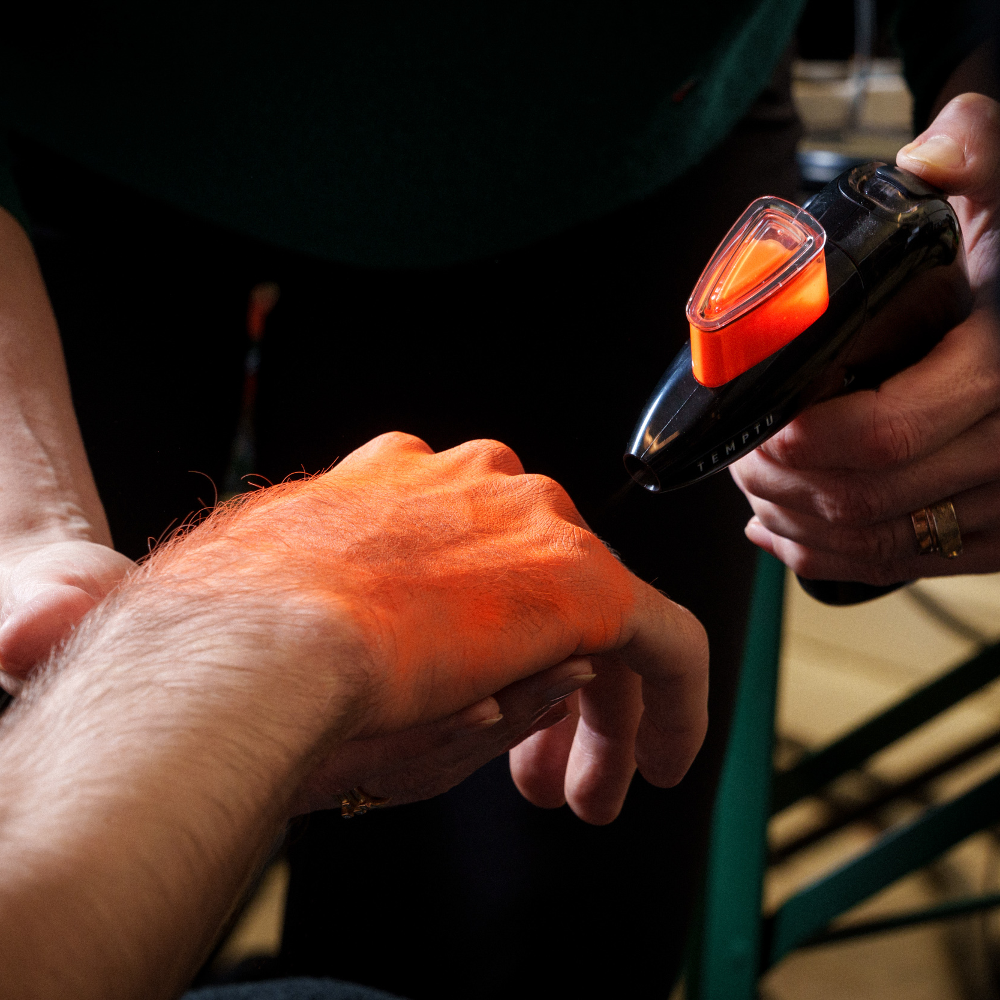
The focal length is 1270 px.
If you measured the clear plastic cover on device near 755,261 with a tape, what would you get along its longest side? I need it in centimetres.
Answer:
It comes to about 5.0cm.
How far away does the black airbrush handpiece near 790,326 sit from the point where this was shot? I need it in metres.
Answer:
I'd say 0.403m.
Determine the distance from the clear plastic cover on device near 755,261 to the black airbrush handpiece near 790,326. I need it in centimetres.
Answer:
They're about 2.4cm apart.
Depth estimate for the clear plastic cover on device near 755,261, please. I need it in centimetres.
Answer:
Estimated at 39.6cm.
